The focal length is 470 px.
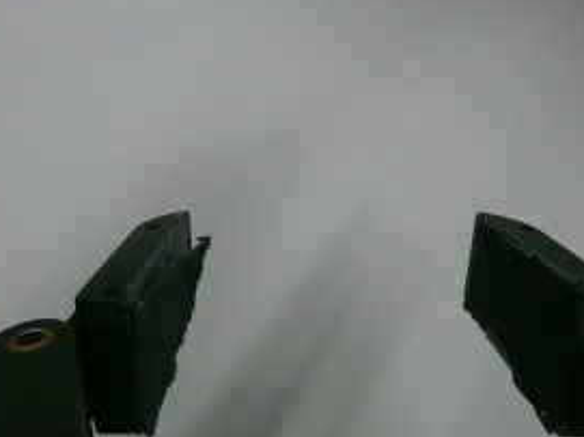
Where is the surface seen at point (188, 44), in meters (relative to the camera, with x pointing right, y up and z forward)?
(-0.053, 0.090, 0.239)

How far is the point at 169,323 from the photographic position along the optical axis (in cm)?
8.4

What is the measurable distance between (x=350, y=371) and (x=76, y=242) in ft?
0.380

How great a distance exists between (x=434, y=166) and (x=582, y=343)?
0.151 m

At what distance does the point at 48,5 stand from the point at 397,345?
0.244 m

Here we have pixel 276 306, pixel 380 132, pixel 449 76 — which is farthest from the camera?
pixel 449 76

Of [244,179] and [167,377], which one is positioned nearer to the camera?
[167,377]

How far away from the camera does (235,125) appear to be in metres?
0.217

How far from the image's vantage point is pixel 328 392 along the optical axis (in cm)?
16.4

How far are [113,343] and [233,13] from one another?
0.225 metres

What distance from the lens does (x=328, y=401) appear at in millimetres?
162

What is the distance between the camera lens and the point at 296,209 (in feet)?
0.649

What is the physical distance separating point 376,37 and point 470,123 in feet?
0.232

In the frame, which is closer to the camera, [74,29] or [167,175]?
[167,175]

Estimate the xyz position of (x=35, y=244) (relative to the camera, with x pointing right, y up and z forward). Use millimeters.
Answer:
(-100, -10, 182)

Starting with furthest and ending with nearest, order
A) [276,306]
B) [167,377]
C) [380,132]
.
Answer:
[380,132]
[276,306]
[167,377]

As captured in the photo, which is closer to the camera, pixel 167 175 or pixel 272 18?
pixel 167 175

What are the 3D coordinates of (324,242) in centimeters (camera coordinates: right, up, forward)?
(1.3, -1.0, 19.2)

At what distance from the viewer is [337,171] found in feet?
0.686

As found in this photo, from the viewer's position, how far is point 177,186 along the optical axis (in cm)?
19.9

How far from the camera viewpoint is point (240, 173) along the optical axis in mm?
204

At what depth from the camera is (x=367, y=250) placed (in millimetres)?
191

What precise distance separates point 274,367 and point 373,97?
0.453 feet
